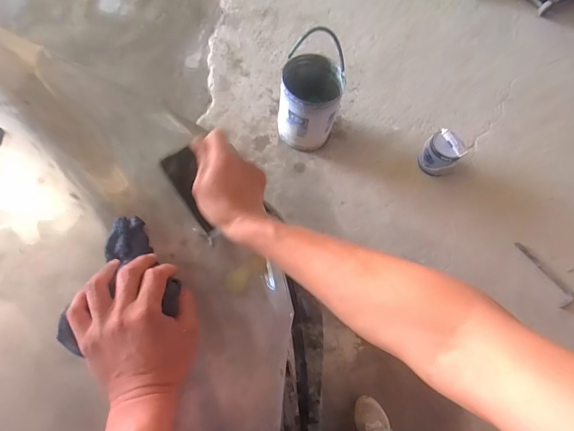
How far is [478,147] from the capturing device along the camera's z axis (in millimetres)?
1864

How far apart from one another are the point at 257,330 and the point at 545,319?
166.3cm

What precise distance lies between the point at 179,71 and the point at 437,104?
1517 millimetres

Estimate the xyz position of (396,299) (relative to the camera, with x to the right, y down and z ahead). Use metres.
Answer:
(0.097, 0.074, 0.304)

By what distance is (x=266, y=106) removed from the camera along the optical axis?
1850 mm

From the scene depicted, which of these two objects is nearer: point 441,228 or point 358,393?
point 358,393

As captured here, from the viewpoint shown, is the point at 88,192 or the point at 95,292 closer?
the point at 95,292

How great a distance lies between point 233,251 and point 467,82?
2.199 m

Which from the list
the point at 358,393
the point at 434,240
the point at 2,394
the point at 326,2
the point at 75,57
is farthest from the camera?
the point at 326,2

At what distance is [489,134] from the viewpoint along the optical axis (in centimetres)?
189.0

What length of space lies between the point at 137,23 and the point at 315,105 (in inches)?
58.96

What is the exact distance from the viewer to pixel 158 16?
219.8 centimetres

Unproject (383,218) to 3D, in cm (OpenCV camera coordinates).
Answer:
(43.9, 1.6, 155.8)

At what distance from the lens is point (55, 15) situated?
2.110m

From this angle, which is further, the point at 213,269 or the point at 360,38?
the point at 360,38

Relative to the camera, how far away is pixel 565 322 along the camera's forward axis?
156.7cm

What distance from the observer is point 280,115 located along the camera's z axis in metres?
1.720

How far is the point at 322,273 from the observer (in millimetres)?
344

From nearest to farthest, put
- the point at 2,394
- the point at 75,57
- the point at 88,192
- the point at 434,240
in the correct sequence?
1. the point at 2,394
2. the point at 88,192
3. the point at 434,240
4. the point at 75,57

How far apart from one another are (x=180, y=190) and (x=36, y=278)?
0.189 meters

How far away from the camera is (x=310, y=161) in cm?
172.4

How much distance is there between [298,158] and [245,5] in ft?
3.964

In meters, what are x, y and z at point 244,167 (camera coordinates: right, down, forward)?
(-0.052, -0.059, 0.421)
